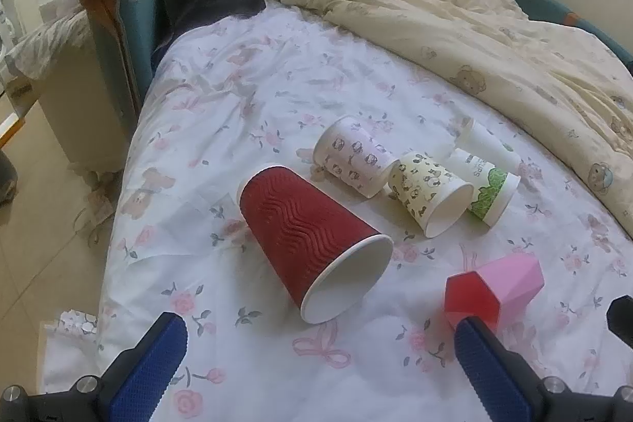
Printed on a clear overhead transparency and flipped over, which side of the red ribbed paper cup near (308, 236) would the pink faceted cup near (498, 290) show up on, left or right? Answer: Left.
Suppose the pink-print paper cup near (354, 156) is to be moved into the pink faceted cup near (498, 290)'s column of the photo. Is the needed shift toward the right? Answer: Yes.
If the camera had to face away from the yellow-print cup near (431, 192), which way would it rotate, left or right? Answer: Left.
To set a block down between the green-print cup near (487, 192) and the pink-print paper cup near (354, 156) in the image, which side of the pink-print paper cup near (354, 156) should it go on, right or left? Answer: Right.
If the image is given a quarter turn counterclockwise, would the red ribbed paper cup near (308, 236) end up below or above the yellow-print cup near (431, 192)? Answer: Below.
